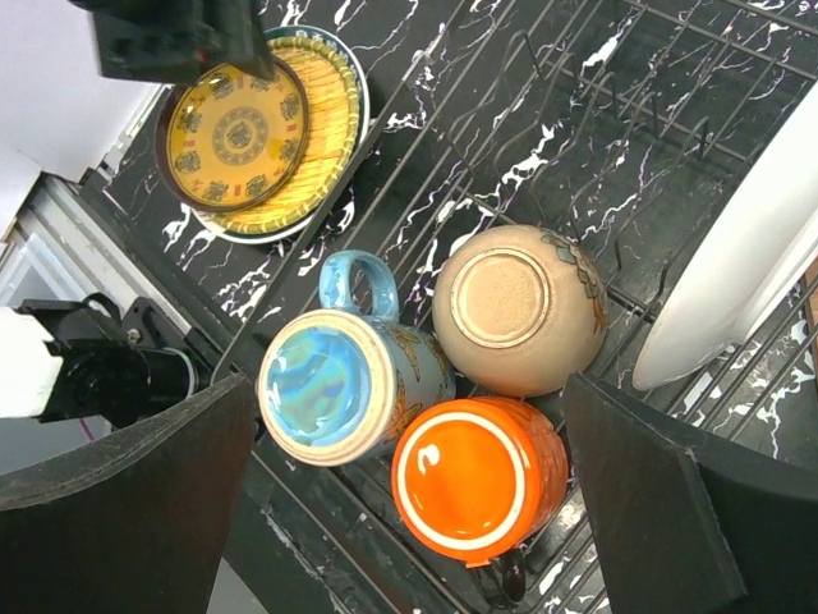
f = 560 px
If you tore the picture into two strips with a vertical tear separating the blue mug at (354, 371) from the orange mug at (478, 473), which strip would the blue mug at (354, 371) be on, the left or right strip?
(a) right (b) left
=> (b)
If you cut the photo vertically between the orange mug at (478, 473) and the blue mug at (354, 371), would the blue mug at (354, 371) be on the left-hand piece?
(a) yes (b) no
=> (a)
